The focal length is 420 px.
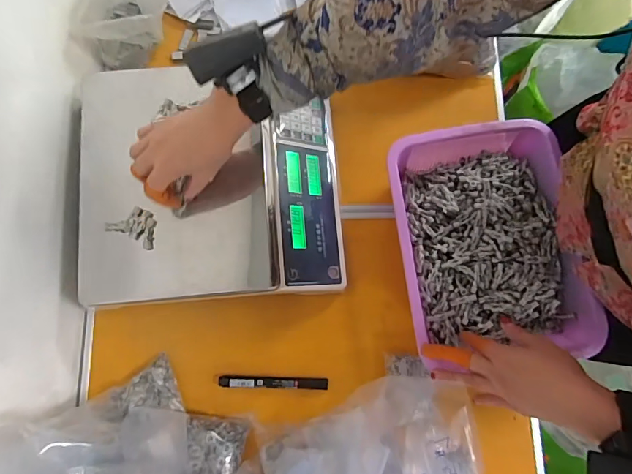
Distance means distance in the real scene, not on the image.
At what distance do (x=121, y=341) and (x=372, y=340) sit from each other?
0.337m

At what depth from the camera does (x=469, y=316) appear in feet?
1.722

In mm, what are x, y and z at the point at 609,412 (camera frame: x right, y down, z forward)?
(239, 143, 340)

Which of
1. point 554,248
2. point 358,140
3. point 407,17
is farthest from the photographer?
point 358,140

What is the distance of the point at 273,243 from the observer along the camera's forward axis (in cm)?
50.7

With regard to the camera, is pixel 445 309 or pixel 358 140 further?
pixel 358 140

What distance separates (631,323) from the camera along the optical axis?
0.442m

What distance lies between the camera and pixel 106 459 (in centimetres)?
44.9

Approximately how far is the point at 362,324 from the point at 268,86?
351 millimetres

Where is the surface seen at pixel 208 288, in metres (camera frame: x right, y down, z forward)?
(-0.123, 0.059, 0.477)

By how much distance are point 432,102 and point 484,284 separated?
0.294 meters

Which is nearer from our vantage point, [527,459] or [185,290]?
[185,290]

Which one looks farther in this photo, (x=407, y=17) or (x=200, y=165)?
(x=200, y=165)

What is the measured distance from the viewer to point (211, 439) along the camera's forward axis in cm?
51.0

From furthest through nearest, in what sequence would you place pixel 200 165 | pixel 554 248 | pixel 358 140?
pixel 358 140 > pixel 554 248 > pixel 200 165

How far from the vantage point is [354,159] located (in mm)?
621

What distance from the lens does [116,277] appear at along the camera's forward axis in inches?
18.82

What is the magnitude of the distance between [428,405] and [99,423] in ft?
1.308

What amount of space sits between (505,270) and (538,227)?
6.6cm

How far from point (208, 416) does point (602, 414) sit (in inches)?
16.86

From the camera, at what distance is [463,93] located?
25.31 inches

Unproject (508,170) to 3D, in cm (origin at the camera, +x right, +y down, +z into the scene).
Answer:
(25.7, -8.9, 56.1)

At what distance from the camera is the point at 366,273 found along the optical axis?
59.2 cm
